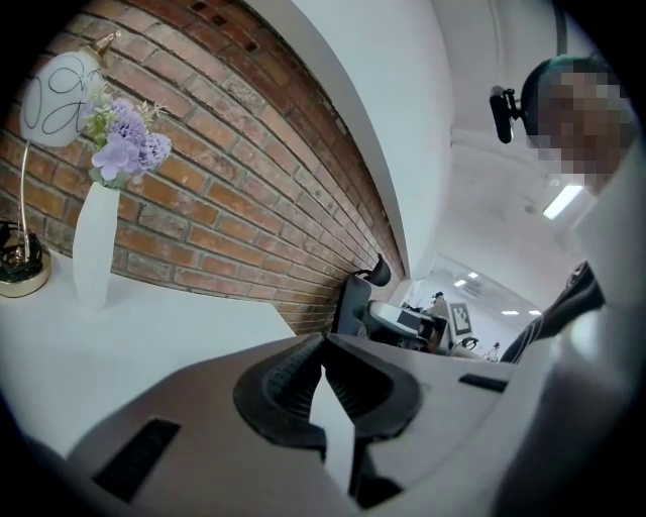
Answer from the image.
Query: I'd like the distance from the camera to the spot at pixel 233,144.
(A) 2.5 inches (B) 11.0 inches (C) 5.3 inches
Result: (B) 11.0 inches
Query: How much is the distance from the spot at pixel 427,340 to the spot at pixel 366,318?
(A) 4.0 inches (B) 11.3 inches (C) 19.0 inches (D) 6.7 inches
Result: (A) 4.0 inches
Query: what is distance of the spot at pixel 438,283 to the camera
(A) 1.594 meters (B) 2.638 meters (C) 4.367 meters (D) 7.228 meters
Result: (C) 4.367 meters
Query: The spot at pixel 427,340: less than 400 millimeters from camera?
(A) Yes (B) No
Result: (A) Yes
